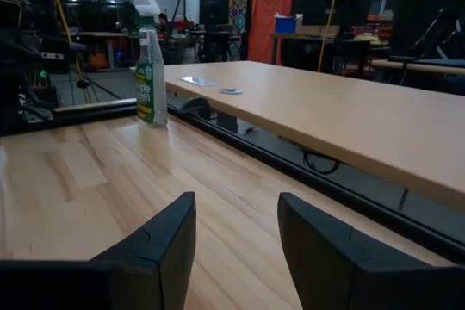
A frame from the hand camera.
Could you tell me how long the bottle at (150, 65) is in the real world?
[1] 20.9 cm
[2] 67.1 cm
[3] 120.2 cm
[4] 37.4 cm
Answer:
[1]
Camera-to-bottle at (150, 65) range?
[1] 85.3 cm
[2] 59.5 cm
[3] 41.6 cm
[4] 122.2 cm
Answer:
[2]
